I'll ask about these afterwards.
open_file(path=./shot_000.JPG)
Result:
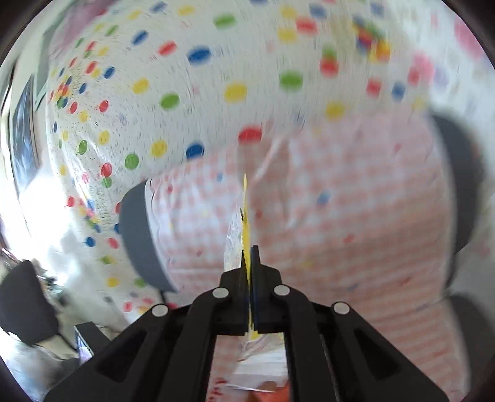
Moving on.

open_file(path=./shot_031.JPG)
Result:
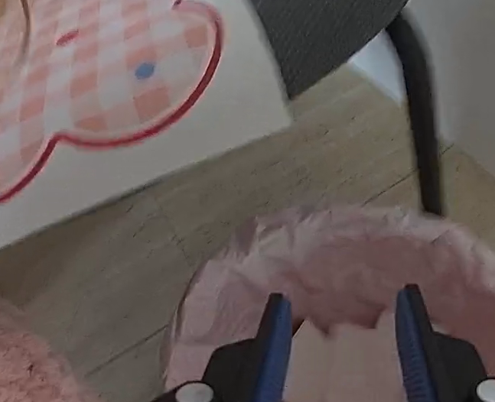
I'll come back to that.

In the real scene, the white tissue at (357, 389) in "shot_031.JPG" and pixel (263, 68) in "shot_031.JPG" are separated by 326 millimeters, point to point.
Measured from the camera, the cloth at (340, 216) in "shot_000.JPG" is 249 millimeters away.
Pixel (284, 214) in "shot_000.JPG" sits 269 millimeters from the camera.
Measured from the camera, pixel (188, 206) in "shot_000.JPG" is 324 millimeters away.
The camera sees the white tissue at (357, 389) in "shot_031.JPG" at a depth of 407 millimeters.
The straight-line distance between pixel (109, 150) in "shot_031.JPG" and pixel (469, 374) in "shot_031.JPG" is 169 millimeters.
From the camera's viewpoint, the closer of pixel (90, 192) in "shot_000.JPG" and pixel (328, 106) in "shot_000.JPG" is pixel (328, 106) in "shot_000.JPG".
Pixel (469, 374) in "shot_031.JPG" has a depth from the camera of 77 millimeters.
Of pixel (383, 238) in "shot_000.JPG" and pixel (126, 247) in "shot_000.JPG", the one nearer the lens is pixel (383, 238) in "shot_000.JPG".
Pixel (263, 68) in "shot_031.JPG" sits 201 millimeters from the camera.
